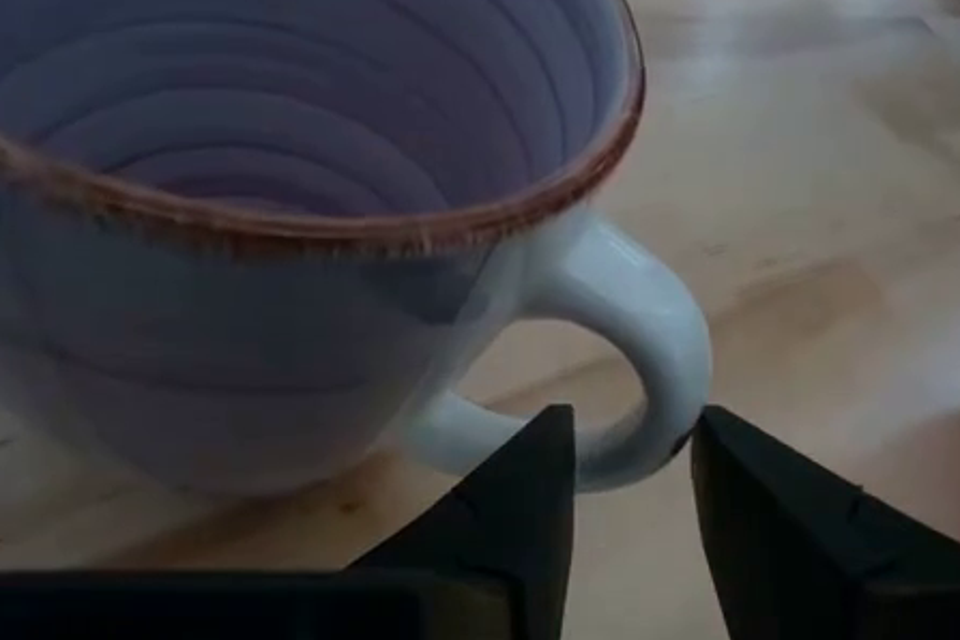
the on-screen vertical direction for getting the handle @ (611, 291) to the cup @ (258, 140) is up
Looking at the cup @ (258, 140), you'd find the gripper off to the right in this shot.
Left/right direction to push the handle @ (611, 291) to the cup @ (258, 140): left.
